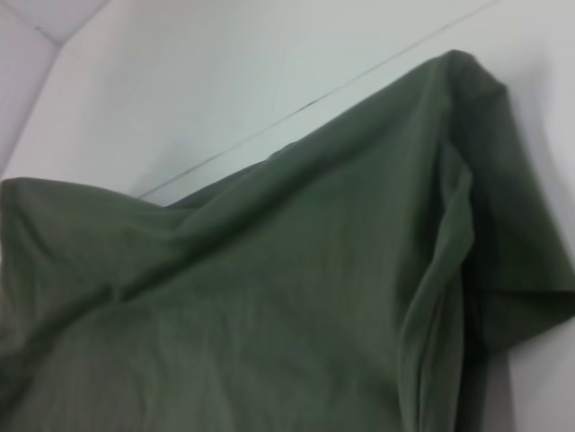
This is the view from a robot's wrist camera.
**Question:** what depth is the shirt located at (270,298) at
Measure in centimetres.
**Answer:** 33.2

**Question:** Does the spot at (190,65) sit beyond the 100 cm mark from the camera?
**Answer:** No.

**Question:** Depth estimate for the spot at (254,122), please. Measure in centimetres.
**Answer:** 47.0

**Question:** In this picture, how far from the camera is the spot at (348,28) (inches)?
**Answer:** 17.4

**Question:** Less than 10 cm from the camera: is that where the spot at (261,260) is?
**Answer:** No.

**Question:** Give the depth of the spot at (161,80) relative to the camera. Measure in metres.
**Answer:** 0.677

